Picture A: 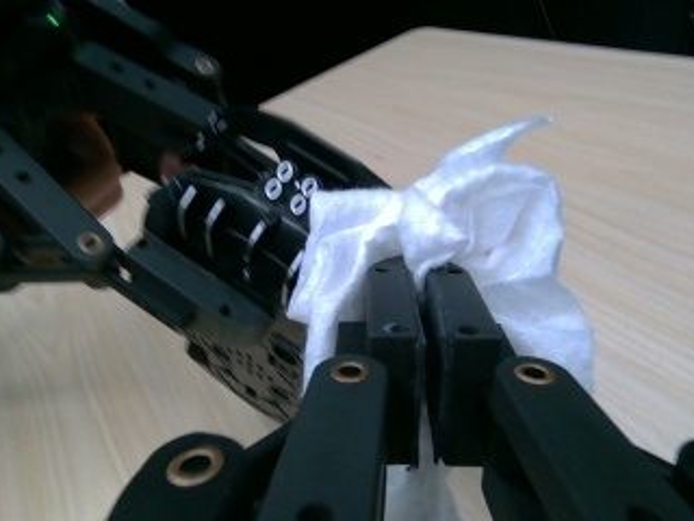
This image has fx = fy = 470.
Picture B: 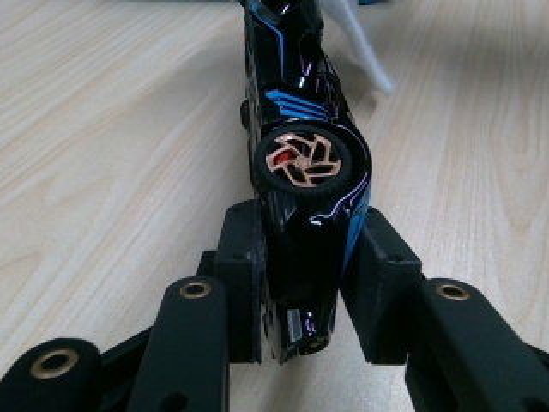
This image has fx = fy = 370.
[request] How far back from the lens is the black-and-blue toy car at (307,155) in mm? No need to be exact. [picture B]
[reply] ~75 mm.
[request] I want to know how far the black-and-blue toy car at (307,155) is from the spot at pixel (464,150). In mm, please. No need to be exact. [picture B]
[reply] ~143 mm.
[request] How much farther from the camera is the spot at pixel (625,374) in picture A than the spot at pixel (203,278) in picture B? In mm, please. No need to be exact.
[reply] 128 mm.
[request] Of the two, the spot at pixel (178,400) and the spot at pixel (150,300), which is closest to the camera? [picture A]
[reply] The spot at pixel (150,300).
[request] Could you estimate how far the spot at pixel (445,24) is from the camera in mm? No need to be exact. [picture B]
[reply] ~264 mm.
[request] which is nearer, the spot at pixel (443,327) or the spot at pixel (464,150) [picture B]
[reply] The spot at pixel (443,327).
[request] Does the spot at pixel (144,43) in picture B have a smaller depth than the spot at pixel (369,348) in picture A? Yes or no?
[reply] No.
